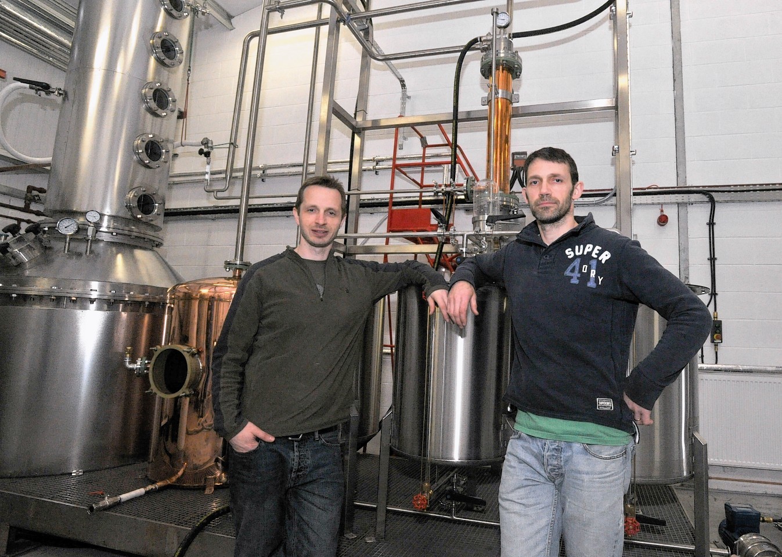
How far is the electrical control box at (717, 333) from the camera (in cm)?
296.9
